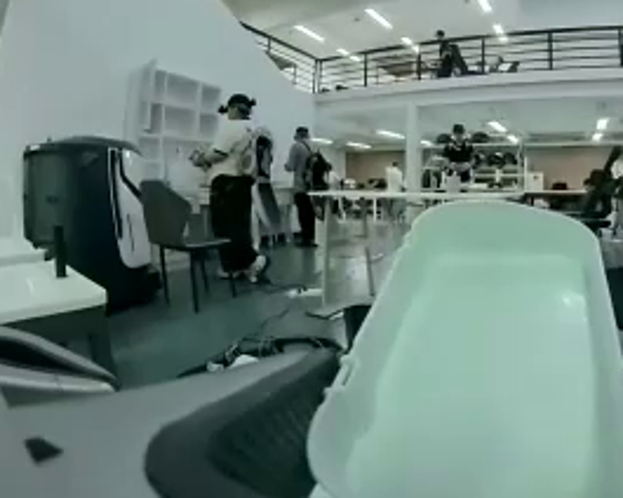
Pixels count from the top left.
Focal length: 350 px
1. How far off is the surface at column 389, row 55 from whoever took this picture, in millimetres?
About 5929 mm from the camera.
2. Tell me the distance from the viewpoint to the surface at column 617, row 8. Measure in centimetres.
The depth is 329.6 cm.
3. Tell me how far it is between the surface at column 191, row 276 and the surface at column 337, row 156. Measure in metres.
My estimate is 4.816 m.
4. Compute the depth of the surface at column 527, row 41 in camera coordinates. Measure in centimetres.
439.6 cm from the camera.
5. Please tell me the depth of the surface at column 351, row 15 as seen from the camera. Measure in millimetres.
Depth: 6166 mm.
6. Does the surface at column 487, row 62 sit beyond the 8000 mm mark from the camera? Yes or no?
No
